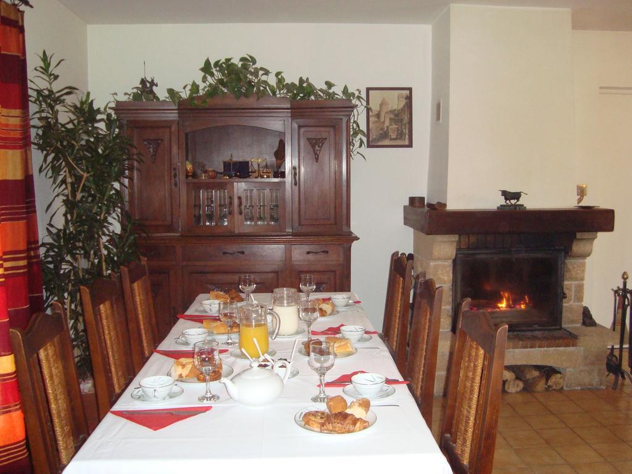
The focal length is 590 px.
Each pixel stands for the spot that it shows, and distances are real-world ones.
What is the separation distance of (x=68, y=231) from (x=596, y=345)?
336cm

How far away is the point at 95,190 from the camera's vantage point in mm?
3398

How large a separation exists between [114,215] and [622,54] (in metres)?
3.96

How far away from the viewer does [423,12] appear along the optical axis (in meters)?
4.01

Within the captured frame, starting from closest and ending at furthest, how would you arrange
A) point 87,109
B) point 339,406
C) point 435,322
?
point 339,406 < point 435,322 < point 87,109

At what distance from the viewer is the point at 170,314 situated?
3.98m

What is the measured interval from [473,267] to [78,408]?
2794 millimetres

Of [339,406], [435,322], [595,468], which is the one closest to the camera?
[339,406]

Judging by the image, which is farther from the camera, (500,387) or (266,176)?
(266,176)

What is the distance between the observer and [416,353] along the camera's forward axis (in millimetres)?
2316

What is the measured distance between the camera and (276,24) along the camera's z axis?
4.28m

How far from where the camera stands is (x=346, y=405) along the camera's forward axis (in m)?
1.48

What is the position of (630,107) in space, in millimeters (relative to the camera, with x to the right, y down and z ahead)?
(2418, -999, 4523)

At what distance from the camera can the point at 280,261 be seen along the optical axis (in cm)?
394

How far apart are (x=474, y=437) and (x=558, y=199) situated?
281 cm

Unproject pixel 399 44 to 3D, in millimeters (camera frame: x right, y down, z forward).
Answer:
(611, -1416, 4332)

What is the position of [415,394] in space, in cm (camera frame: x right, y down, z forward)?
(38, 61, 227)

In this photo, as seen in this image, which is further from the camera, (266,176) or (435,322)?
(266,176)

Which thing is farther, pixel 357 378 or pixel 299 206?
pixel 299 206

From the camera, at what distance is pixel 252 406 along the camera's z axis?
1.58 m

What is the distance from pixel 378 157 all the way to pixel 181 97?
148 centimetres

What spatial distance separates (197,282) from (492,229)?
1961 mm

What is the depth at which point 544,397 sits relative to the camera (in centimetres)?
369
